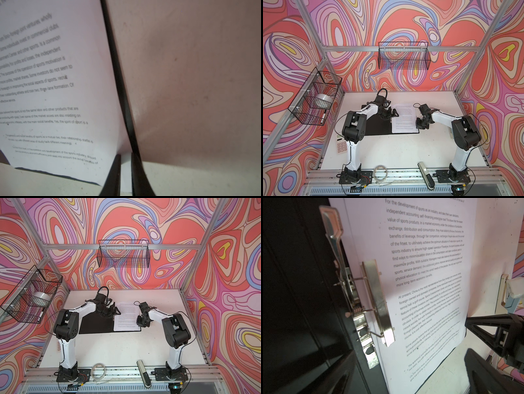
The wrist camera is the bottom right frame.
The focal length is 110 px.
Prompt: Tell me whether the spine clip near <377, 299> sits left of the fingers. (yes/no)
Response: Yes

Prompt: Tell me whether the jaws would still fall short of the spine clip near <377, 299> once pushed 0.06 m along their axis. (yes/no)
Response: No

